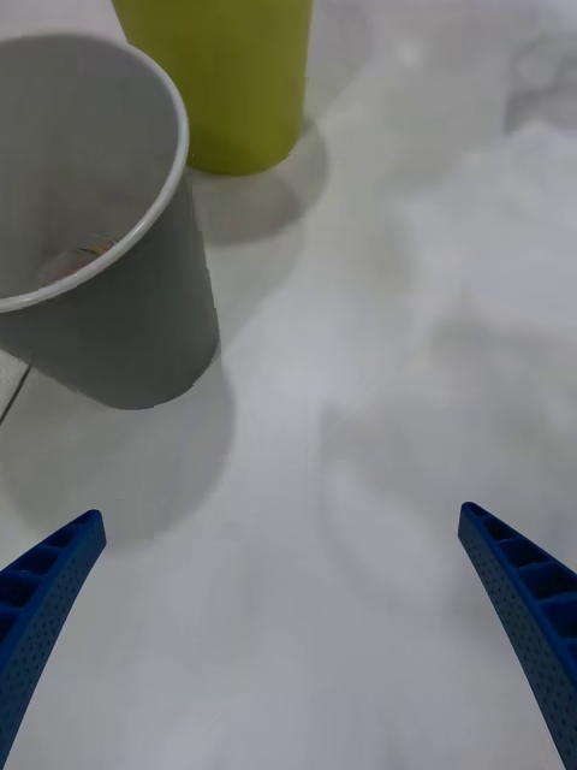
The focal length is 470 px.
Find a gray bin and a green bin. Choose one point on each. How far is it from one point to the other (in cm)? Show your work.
Gray bin: at (114, 302), depth ~ 26.3 cm
Green bin: at (233, 78), depth ~ 42.5 cm
Gap across the image ~ 23.7 cm
Depth gap = 42.5 - 26.3 = 16.2 cm
Distance = sqrt(gap across the image**2 + depth gap**2) = sqrt(23.7**2 + 16.2**2) = 28.7 cm
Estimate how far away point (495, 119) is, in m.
0.546
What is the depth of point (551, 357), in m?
0.441
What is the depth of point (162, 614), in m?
0.383
